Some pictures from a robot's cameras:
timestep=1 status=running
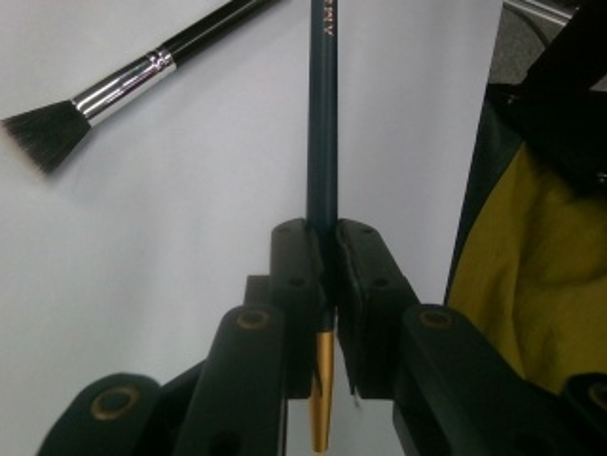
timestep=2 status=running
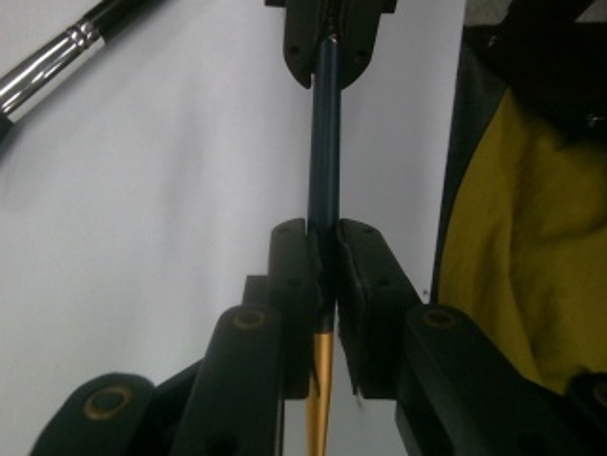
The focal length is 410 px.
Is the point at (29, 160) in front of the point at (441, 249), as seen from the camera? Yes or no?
yes
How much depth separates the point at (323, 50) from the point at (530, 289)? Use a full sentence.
From the viewpoint, the point at (530, 289) is farther than the point at (323, 50) by approximately 14.1 cm.
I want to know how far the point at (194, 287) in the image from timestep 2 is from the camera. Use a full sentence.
Looking through the camera, the point at (194, 287) in the image from timestep 2 is about 15.3 cm away.
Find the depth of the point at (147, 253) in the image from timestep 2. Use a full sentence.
The camera sees the point at (147, 253) in the image from timestep 2 at a depth of 15.1 cm.
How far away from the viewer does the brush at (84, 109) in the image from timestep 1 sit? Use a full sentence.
In camera coordinates, the brush at (84, 109) in the image from timestep 1 has a depth of 16.1 cm.
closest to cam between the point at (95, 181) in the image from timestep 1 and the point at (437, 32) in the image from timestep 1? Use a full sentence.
Out of the point at (95, 181) in the image from timestep 1 and the point at (437, 32) in the image from timestep 1, closest to the camera is the point at (95, 181) in the image from timestep 1.
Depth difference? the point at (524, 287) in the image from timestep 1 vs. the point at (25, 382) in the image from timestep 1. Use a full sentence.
The depth gap between the point at (25, 382) in the image from timestep 1 and the farther point at (524, 287) in the image from timestep 1 is 11.6 cm.
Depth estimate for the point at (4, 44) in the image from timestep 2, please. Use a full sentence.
The z-distance from the camera to the point at (4, 44) in the image from timestep 2 is 14.9 cm.
